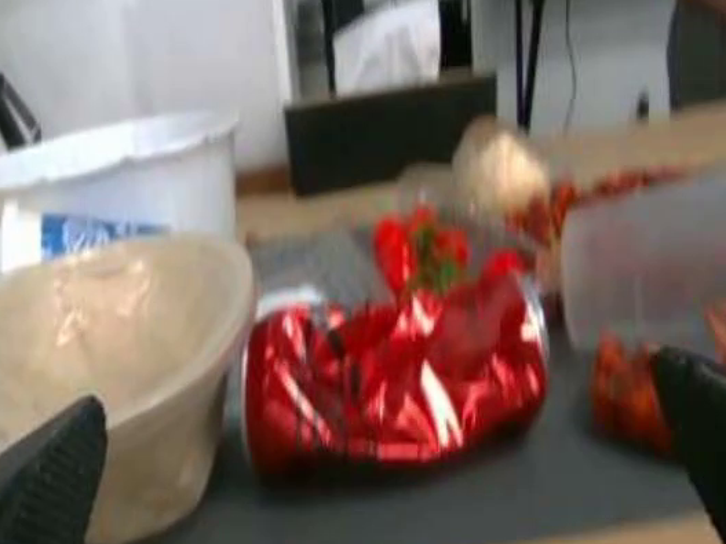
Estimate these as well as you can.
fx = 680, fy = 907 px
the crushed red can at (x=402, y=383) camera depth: 29.6 cm
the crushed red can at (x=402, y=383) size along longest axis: 13.2 cm
